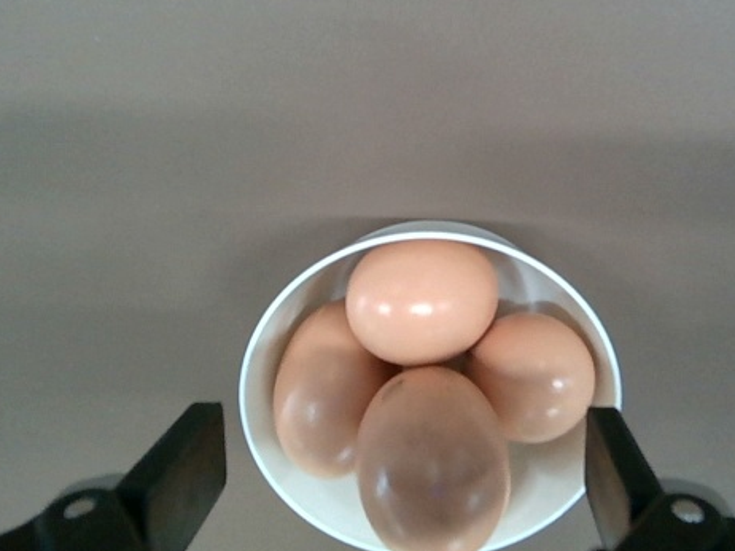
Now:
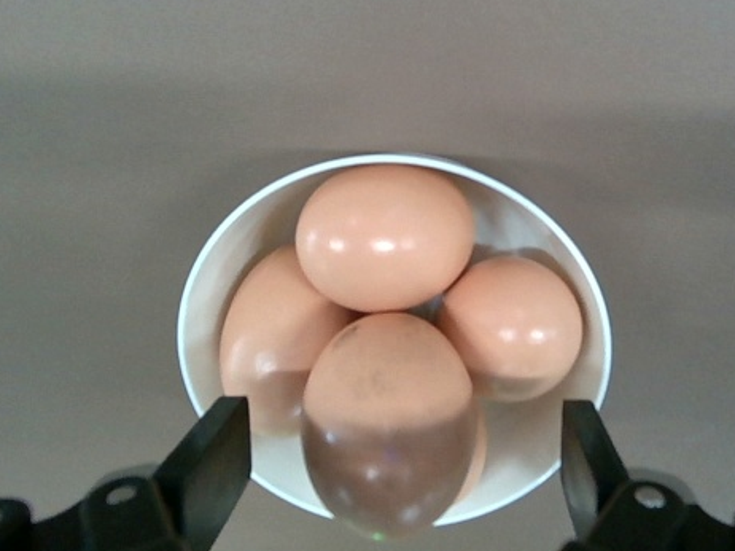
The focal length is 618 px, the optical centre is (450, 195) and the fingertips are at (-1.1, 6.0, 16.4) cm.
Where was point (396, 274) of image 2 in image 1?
[434, 333]
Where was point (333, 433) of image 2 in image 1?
[386, 475]
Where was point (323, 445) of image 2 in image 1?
[378, 486]
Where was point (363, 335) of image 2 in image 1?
[408, 387]
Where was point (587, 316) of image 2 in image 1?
[599, 363]
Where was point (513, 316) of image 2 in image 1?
[535, 367]
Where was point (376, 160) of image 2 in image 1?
[414, 236]
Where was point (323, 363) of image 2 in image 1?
[374, 414]
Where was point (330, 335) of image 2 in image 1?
[376, 386]
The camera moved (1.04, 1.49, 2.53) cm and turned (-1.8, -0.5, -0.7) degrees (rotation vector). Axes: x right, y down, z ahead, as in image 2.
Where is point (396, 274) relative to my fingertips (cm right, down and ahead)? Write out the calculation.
In image 1: (434, 333)
Lens distortion: small
With the camera's turn undone = (434, 333) rotated by (1.8, 0.5, 0.7) degrees = (438, 313)
Shift in x = 438 - 396 = 42 px
Pixels from centre = 438 - 450 = -12 px
Depth = (focal length × move right - pixels from centre × move ahead) / shift = (618 × 1.04 - (-12) × 2.53) / 42 = (642.72 - (-30.36)) / 42 = 673.08 / 42 = 16.0 cm
Right of the camera = (x - centre x) × depth / focal length = (396 - 450) × 16.0 / 618 = -1.4 cm
Down from the camera = (y - centre y) × depth / focal length = (274 - 195) × 16.0 / 618 = 2.0 cm
Offset = (right, down, depth) - fingertips = (-1.4, 2.0, 16.0) - (-1.1, 6.0, 16.4) = (-0.3, -4.0, -0.4) cm
Between the fingers? no
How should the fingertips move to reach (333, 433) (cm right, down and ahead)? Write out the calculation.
In image 1: (386, 475)
Lens distortion: small
With the camera's turn undone = (386, 475) rotated by (1.8, 0.5, 0.7) degrees = (389, 451)
Shift in x = 389 - 333 = 56 px
Pixels from centre = 389 - 450 = -61 px
Depth = (focal length × move right - pixels from centre × move ahead) / shift = (618 × 1.04 - (-61) × 2.53) / 56 = (642.72 - (-154.33)) / 56 = 797.05 / 56 = 14.2 cm
Right of the camera = (x - centre x) × depth / focal length = (333 - 450) × 14.2 / 618 = -2.7 cm
Down from the camera = (y - centre y) × depth / focal length = (433 - 195) × 14.2 / 618 = 5.5 cm
Offset = (right, down, depth) - fingertips = (-2.7, 5.5, 14.2) - (-1.1, 6.0, 16.4) = (-1.6, -0.5, -2.2) cm
Between the fingers? yes
